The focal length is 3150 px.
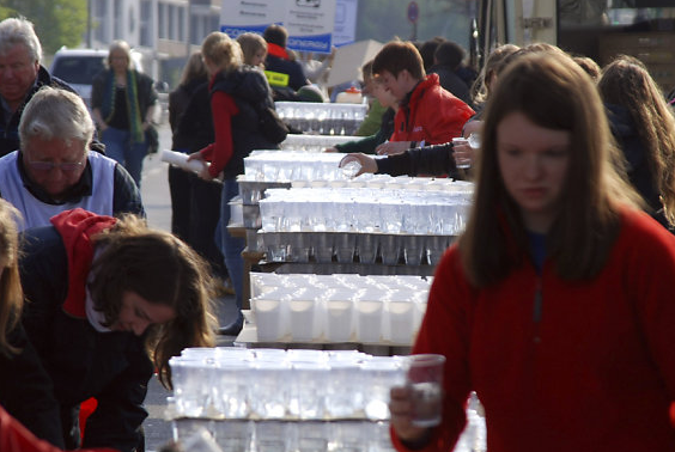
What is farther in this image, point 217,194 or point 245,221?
point 217,194

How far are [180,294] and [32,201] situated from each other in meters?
3.54

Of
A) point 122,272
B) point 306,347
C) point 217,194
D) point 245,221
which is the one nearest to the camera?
point 122,272

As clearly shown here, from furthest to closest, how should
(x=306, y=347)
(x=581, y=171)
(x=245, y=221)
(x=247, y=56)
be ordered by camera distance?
(x=247, y=56) > (x=245, y=221) > (x=306, y=347) > (x=581, y=171)

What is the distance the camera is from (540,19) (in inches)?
1030

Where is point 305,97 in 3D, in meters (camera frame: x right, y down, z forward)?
(-0.37, -1.51, 37.10)

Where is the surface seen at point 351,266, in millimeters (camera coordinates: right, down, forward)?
(63, 184, 14437)

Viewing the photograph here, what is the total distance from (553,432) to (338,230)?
8406 millimetres

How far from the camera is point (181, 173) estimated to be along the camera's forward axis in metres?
26.1

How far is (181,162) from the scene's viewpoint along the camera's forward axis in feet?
75.2

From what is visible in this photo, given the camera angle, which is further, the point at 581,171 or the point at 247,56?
the point at 247,56

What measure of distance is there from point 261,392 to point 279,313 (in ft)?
8.47

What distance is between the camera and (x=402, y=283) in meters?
12.2

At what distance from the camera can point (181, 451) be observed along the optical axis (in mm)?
5704

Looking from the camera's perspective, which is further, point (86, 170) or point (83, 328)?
point (86, 170)

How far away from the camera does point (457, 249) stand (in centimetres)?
620

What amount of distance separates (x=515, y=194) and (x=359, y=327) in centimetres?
521

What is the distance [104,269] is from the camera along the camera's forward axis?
8589 millimetres

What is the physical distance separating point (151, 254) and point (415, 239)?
583 centimetres

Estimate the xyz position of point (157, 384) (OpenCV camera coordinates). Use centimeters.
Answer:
(-106, 94, 1861)

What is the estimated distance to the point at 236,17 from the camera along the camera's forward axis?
50944 mm

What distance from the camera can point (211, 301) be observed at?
9.39 metres

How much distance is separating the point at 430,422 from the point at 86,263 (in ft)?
10.3
